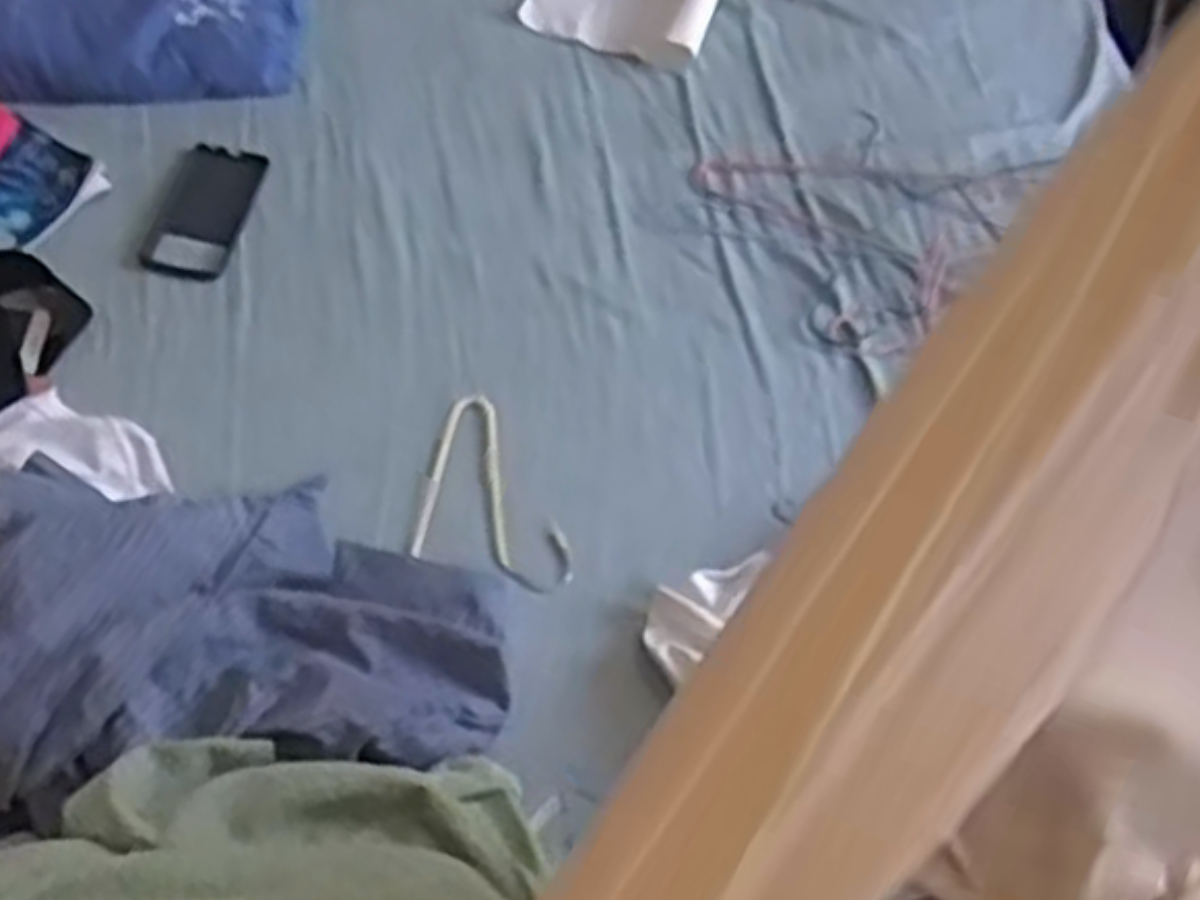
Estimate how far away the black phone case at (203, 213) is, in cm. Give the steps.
Edges: (231, 151), (175, 277)
Actual span ≈ 12.8 cm
Apparent span = √((231 - 175)² + (277 - 151)²) = 138 px
Focal length ≈ 1450 px
Depth = focal length × actual span / apparent span = 1450 × 12.8 / 138 = 134.5 cm
